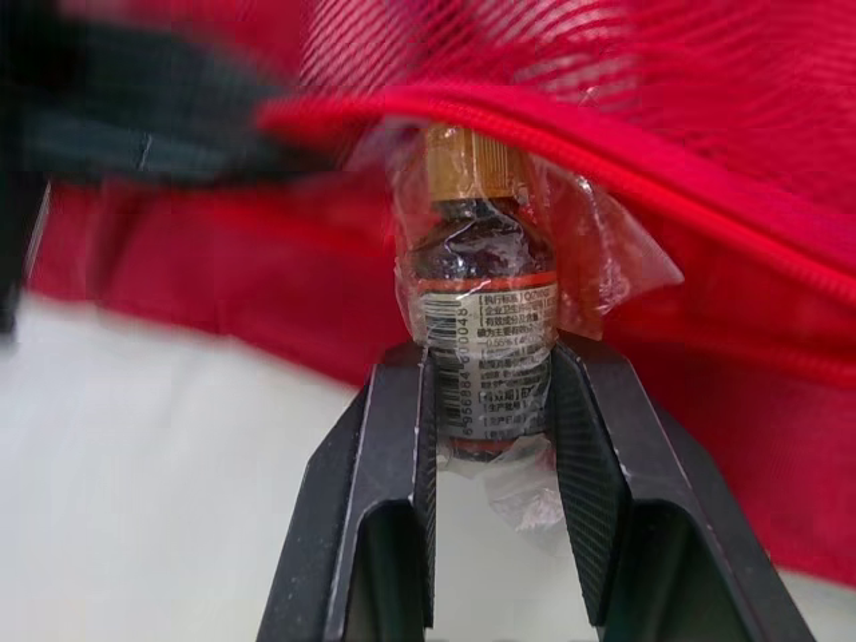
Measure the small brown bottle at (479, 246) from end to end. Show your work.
Actual size ~ 5.2 cm
Edges: (470, 130), (497, 454)
Size in the image = sqrt((497 - 470)**2 + (454 - 130)**2) = 325 px
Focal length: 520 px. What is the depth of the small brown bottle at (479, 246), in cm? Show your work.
Distance = focal length * actual size / size in the image = 520 * 5.2 / 325 = 8.3 cm
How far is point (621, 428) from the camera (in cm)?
6.5
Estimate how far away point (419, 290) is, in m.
0.09
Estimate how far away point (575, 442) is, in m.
0.07
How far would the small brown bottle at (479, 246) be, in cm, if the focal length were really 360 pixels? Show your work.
Distance = focal length * actual size / size in the image = 360 * 5.2 / 325 = 5.8 cm
